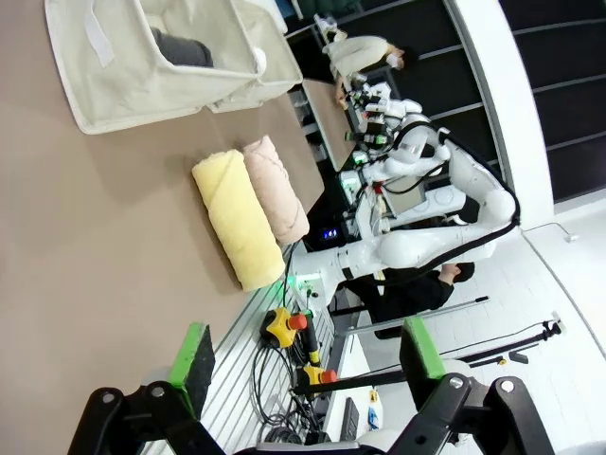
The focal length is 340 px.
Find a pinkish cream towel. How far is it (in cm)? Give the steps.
Location: (270, 180)
Endpoints: (253, 143), (296, 240)
Size in the image = sqrt((296 - 253)**2 + (240 - 143)**2) = 106 px
Real size ~ 20.8 cm
Depth = focal length * real size / size in the image = 340 * 20.8 / 106 = 66.7 cm
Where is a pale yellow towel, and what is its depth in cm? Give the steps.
Location: (237, 215)
Endpoints: (213, 154), (265, 284)
Size in the image = sqrt((265 - 213)**2 + (284 - 154)**2) = 140 px
Real size ~ 21.0 cm
Depth = focal length * real size / size in the image = 340 * 21.0 / 140 = 51.0 cm
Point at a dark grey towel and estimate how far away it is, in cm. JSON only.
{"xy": [182, 51], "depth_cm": 41.2}
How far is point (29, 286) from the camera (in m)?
0.23
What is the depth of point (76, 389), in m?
0.24
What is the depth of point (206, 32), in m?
0.50
